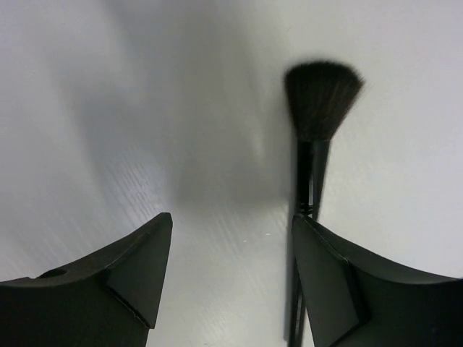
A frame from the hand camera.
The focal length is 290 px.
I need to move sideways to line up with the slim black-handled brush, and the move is 4.8 centimeters to the right.
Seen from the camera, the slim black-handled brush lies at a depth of 14.8 centimeters.
